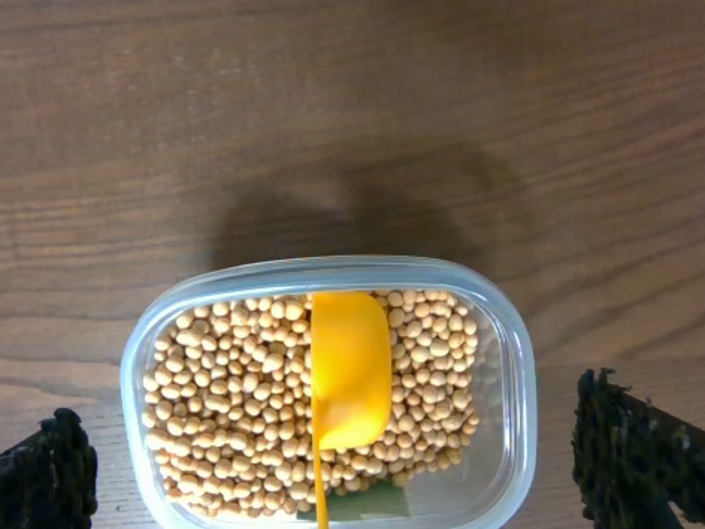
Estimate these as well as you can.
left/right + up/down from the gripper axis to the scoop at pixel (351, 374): 0.014m to the right, 0.049m down
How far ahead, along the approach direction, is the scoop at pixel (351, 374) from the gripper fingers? about 0.087m
